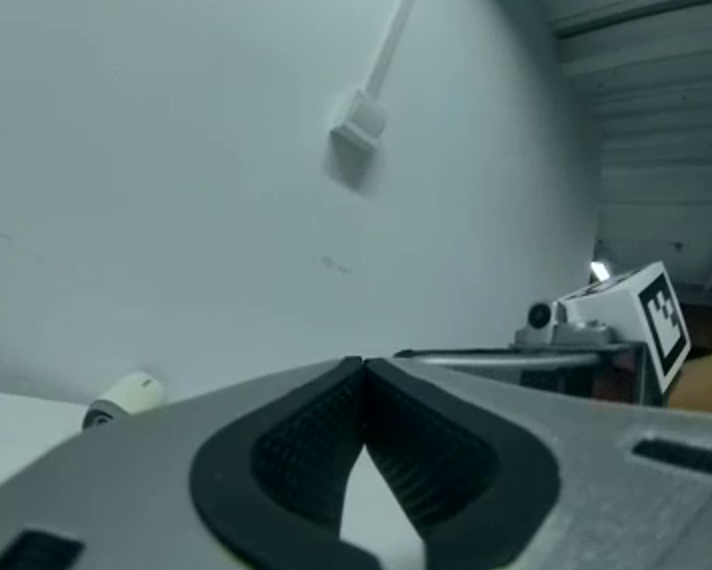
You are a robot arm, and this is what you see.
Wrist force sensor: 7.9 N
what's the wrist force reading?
7.9 N
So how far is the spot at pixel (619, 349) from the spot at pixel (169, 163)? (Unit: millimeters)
511 millimetres.
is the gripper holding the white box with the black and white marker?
No, that box is off to the right, away from the fingers.
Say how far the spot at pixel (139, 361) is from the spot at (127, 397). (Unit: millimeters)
86 millimetres.
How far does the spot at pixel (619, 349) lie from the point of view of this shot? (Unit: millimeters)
138 millimetres.
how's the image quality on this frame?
It's soft and a bit dim, with a greenish-blue tint.
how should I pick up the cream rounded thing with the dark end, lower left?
Grip gently around its cream body
